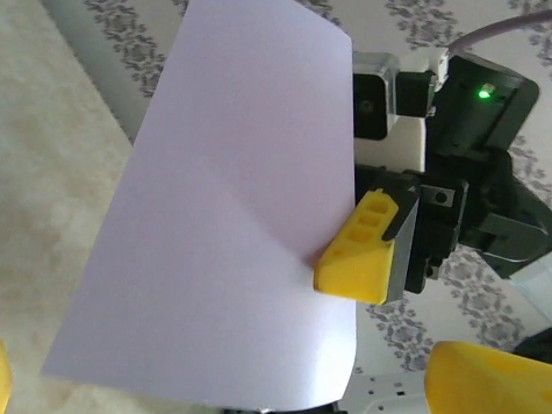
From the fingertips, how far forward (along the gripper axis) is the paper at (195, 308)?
7.4 centimeters
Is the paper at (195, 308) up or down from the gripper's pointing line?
down
